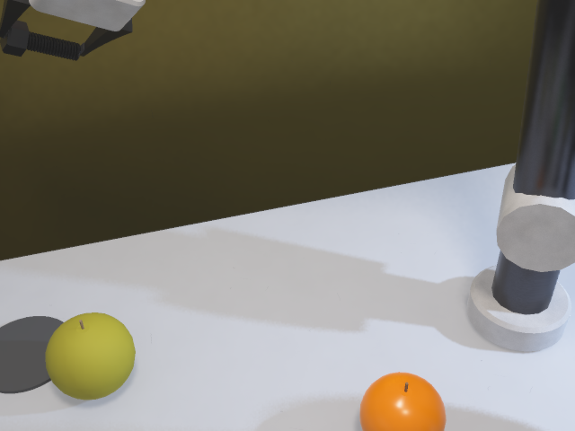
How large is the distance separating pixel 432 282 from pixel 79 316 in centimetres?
38.5

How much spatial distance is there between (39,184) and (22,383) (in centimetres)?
42.8

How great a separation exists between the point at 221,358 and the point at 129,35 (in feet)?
1.57

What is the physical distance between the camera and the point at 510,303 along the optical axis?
2.228 feet

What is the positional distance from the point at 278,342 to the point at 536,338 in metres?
0.26

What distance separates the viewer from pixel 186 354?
0.69 metres

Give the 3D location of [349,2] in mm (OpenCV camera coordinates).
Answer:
(91, -310, 981)

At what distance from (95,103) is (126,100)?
4.3 cm

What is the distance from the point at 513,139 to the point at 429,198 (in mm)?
422

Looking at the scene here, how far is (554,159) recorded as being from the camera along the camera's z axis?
569 mm

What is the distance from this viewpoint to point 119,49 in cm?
92.8

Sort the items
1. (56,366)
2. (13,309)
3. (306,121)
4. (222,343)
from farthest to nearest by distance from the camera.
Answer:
(306,121)
(13,309)
(222,343)
(56,366)

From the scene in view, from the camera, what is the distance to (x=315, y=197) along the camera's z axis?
1.18 metres

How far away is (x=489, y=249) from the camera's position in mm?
812

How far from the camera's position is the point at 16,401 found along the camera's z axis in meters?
0.65

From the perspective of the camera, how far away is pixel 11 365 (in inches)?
26.84

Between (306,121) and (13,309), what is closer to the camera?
(13,309)

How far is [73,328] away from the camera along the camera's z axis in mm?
624

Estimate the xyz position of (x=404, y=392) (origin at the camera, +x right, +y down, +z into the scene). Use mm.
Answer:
(98, 149, 568)

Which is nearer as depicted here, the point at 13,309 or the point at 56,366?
the point at 56,366

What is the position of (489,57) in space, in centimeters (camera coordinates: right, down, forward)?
(33.0, -26.0, 110.7)

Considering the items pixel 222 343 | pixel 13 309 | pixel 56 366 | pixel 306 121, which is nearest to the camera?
pixel 56 366
